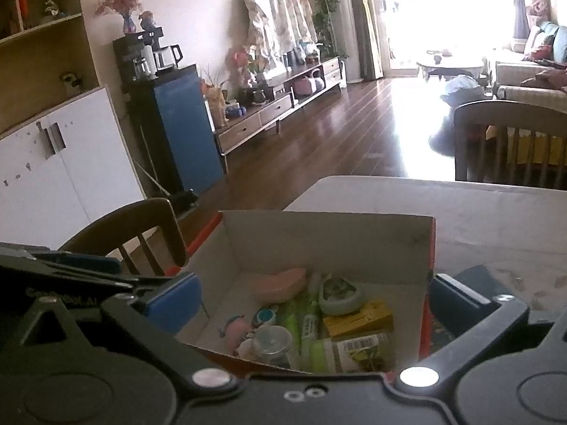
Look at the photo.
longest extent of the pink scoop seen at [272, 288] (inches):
2.6
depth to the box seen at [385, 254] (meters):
0.419
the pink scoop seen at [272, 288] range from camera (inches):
16.5
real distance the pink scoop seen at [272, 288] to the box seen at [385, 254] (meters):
0.144
